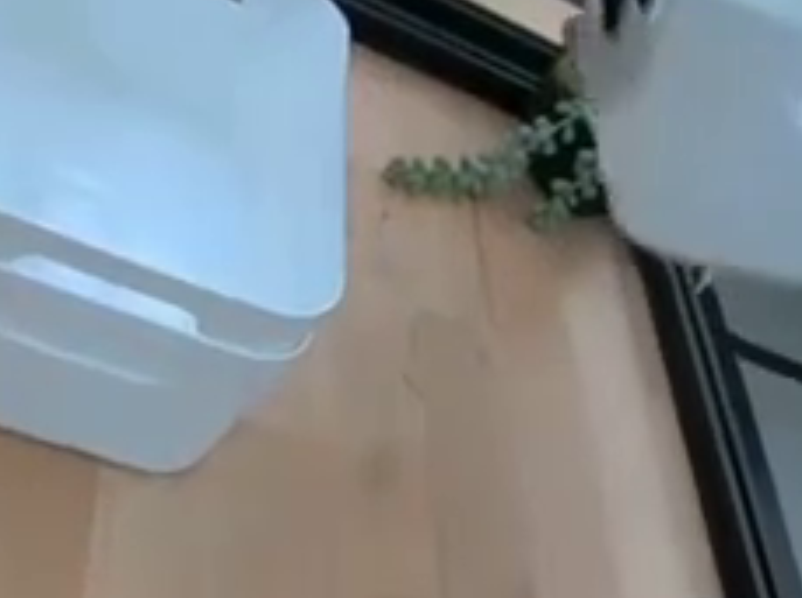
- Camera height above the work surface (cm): 32.0
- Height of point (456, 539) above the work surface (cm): 0.0
